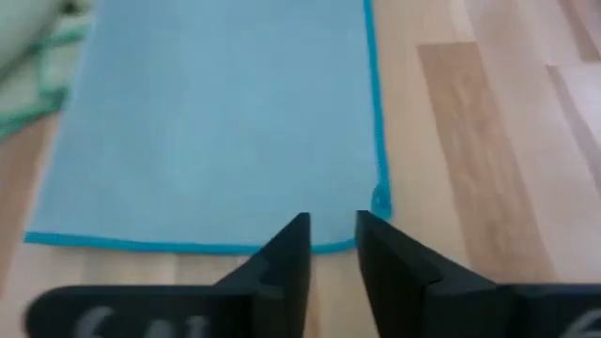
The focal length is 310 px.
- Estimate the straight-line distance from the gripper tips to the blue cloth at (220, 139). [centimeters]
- 12.0 cm from the fingertips.
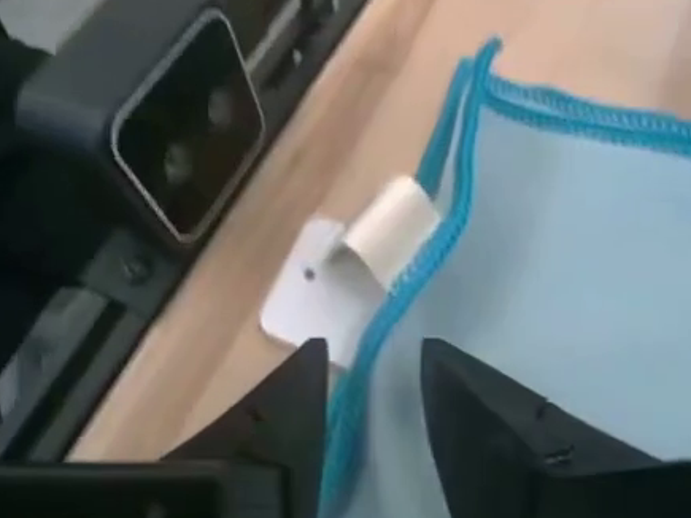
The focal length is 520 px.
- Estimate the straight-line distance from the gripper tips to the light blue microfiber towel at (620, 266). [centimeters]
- 7.4 cm from the fingertips.
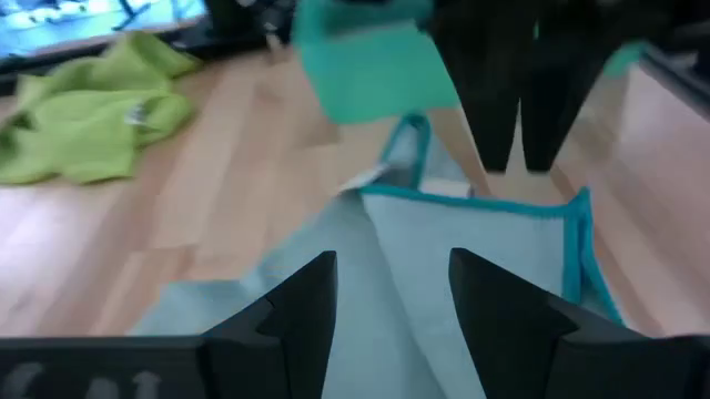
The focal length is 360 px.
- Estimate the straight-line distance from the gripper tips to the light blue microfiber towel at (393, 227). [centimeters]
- 7.4 cm from the fingertips.
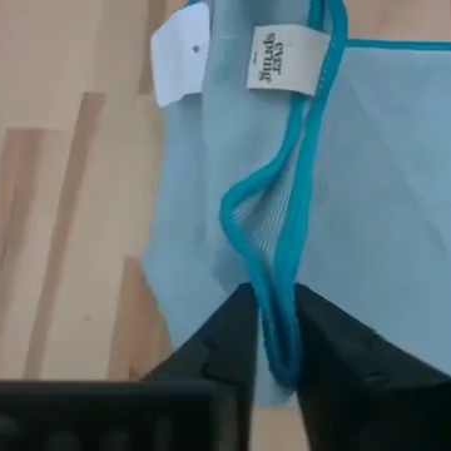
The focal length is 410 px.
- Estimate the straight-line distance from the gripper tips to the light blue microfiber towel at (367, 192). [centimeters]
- 13.1 cm from the fingertips.
